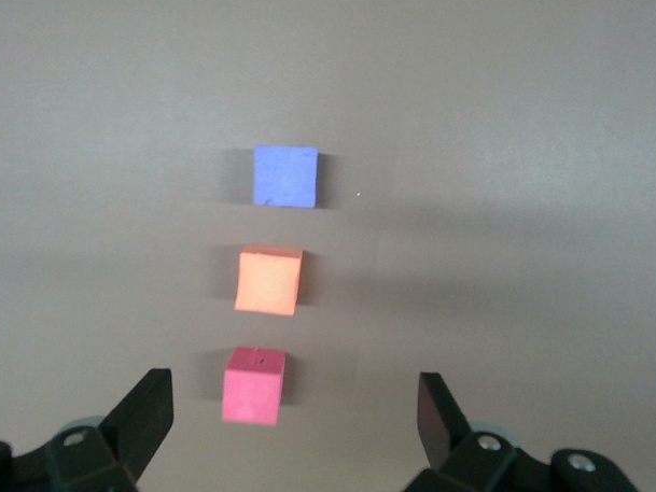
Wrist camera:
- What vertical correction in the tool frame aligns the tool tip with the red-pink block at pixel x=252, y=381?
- Down: 0.116 m
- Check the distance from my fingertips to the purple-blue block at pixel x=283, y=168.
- 0.281 m
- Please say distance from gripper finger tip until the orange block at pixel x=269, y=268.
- 0.269 m
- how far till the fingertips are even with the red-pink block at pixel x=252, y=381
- 0.272 m
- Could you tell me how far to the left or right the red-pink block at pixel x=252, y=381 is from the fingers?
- Left: 0.065 m
